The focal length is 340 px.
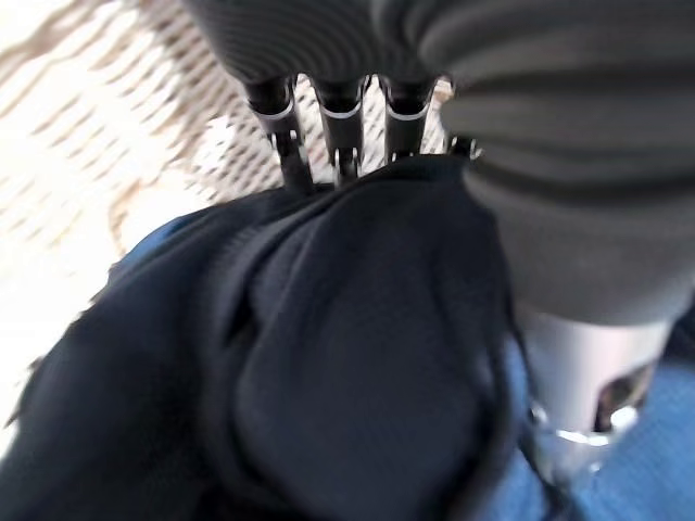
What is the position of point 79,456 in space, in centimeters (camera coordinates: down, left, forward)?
(4.1, 6.4, 7.9)

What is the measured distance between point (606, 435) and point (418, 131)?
0.113 meters

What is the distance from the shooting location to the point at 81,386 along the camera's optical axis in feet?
0.284

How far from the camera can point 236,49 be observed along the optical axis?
0.075m

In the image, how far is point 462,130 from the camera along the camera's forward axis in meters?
0.061

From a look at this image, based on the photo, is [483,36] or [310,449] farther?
[310,449]

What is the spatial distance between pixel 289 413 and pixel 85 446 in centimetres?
5.0

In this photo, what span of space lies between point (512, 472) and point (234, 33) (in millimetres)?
110

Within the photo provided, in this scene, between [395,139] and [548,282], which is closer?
[548,282]

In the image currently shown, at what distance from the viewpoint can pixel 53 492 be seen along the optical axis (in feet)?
0.244

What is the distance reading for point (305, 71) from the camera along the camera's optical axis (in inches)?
3.11

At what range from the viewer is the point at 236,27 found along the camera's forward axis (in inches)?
2.72

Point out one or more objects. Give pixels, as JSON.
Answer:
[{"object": "dark navy garment", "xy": [348, 359]}]

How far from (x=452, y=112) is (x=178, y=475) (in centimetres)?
9.8

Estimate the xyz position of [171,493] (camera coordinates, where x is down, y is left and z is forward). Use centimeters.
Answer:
(4.9, 4.2, 7.8)

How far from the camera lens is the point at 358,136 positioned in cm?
13.9

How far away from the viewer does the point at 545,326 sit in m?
0.071

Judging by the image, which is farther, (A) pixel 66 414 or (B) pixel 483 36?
(A) pixel 66 414
